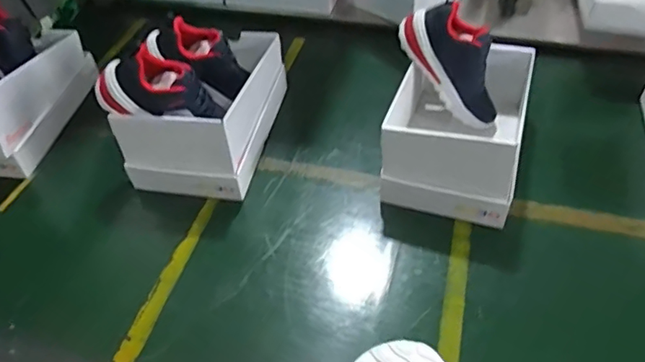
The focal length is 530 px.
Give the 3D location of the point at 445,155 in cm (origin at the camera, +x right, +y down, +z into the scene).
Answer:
(18.7, -3.9, 80.2)

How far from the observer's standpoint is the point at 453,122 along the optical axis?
81.2 cm

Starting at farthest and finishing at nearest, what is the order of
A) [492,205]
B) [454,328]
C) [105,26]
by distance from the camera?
1. [105,26]
2. [492,205]
3. [454,328]

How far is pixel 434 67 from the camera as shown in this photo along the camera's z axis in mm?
782

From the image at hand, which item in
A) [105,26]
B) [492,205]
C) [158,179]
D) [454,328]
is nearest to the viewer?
[454,328]

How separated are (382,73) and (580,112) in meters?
0.36

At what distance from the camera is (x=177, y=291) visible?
0.66 metres

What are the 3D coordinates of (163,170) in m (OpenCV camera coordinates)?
(-0.225, -0.015, 0.745)

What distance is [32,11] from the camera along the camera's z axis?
99.2cm

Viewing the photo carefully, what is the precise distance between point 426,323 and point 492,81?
0.41 meters

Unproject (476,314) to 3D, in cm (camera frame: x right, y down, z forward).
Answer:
(18.0, 15.6, 61.7)

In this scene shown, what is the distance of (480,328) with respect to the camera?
0.61 meters

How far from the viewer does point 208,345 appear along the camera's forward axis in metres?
0.61

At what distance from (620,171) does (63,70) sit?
0.95 meters

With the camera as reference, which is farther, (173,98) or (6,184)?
(6,184)

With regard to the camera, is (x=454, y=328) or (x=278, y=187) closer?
(x=454, y=328)

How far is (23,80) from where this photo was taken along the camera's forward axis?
79.4 cm

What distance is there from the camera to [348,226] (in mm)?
714

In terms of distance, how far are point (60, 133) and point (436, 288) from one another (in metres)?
0.66

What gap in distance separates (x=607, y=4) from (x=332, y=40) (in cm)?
48.9

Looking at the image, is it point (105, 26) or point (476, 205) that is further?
point (105, 26)

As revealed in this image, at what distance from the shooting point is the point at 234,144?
2.356 ft

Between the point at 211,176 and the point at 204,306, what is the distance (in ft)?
0.60
